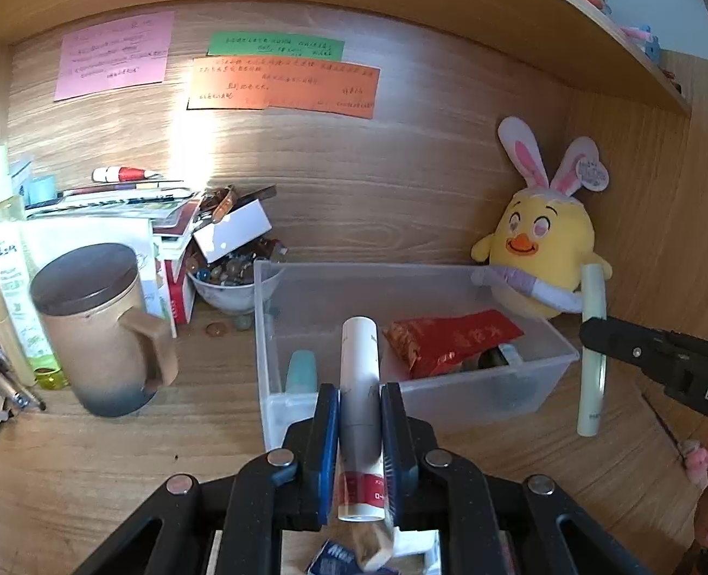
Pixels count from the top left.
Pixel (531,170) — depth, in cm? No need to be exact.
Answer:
~40 centimetres
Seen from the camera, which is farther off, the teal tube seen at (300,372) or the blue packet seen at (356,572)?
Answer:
The teal tube
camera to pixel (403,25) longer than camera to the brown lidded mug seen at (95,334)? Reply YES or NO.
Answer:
YES
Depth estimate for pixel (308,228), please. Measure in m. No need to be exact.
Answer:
~0.40 metres
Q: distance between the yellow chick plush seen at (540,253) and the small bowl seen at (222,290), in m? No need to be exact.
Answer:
~0.36 metres
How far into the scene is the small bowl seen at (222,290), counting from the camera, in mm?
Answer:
~297 millimetres
